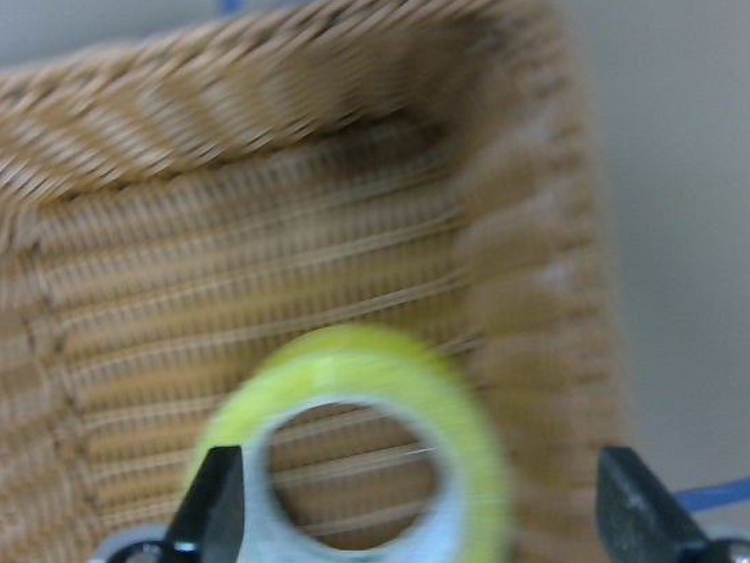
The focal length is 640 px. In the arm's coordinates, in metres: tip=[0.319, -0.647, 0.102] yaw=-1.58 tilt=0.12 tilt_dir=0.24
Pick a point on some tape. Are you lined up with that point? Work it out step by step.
Tape: at (377, 366)
Spot straight below the gripper: (410, 410)
Error right in the picture ~ -0.010 m
Error up in the picture ~ 0.015 m
Picture right, in the arm's axes = (cos(yaw), sin(yaw)) = (cos(-1.58), sin(-1.58)) = (-0.009, -1.000)
Picture up, in the arm's axes = (-sin(yaw), cos(yaw)) = (1.000, -0.009)
Move = error right * picture right + error up * picture up = -0.010 * (-0.009, -1.000) + 0.015 * (1.000, -0.009) = (0.015, 0.010) m
Goal = tip + move = (0.319, -0.647) + (0.015, 0.010) = (0.334, -0.637) m
Length of the move = sqrt(0.015**2 + 0.010**2) = 0.018 m
Lined up (within 0.02 m)? 0.018 < 0.02, so yes
